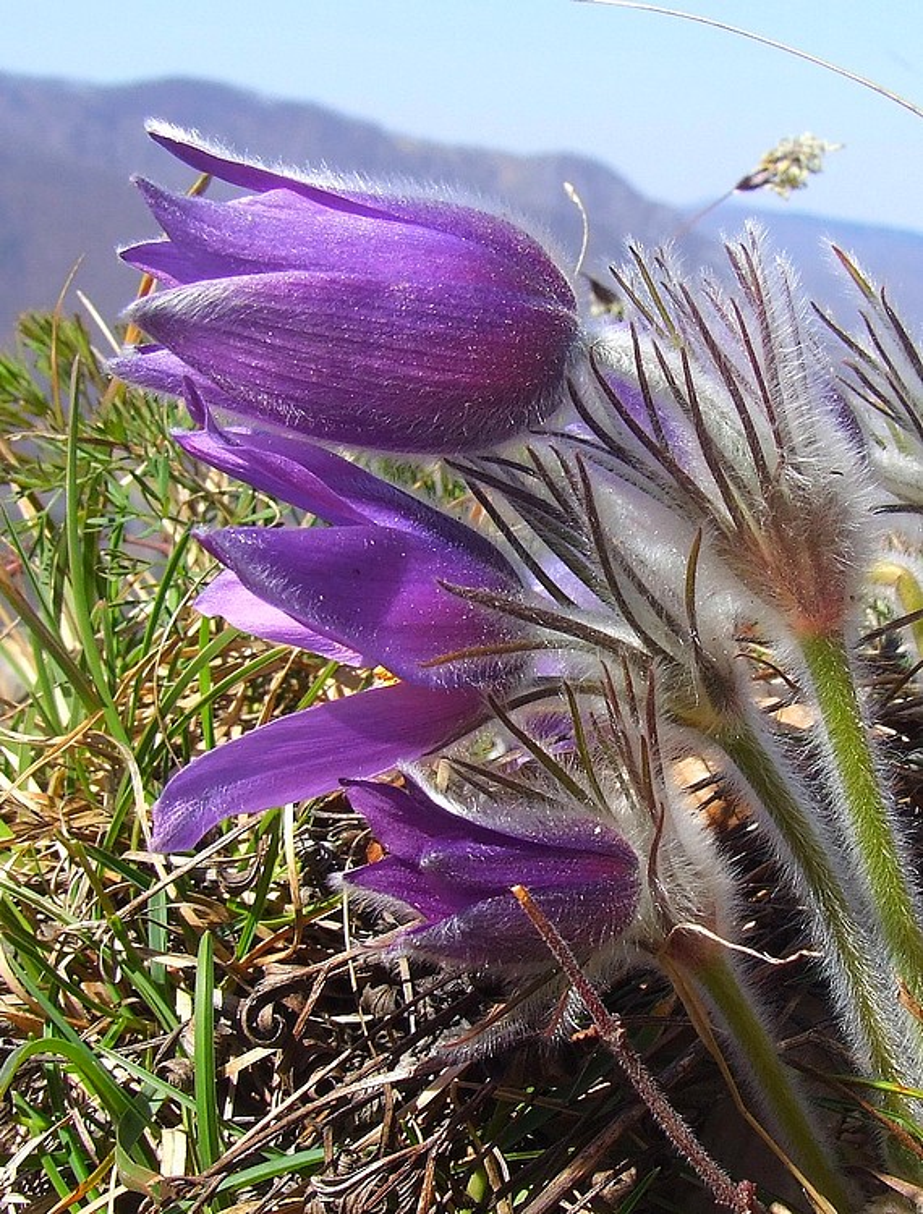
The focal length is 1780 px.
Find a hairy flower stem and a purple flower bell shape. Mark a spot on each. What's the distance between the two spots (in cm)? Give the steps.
Hairy flower stem: pixel (825, 907), depth ≈ 16.2 cm
Purple flower bell shape: pixel (348, 311), depth ≈ 15.2 cm
Offset in the image plane ≈ 6.8 cm
Depth offset = 16.2 - 15.2 = 1.0 cm
Distance = sqrt(offset in the image plane^2 + depth offset^2) = sqrt(6.8^2 + 1.0^2) = 6.9 cm
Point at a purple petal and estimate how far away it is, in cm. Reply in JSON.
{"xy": [370, 355], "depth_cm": 15.4}
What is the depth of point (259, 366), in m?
0.15
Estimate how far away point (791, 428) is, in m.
0.16
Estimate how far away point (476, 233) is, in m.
0.16
